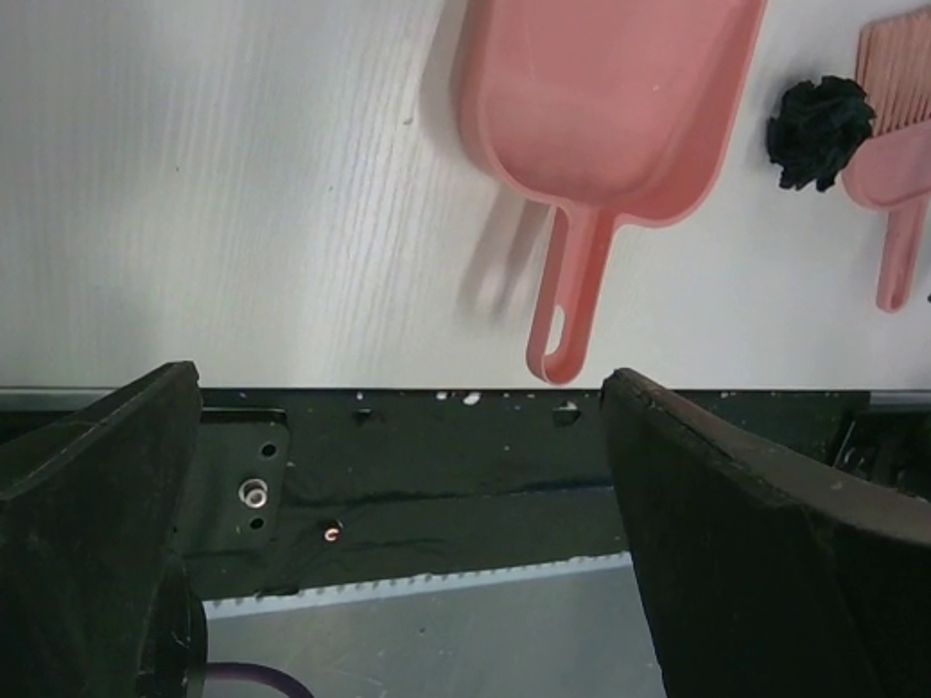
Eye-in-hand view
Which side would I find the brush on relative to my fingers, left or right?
right
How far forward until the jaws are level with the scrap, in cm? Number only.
20.6
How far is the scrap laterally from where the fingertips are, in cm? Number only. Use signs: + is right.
21.2
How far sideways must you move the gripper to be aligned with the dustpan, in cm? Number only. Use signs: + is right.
9.7
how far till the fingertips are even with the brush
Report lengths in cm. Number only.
26.2
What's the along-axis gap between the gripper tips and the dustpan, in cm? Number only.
20.3
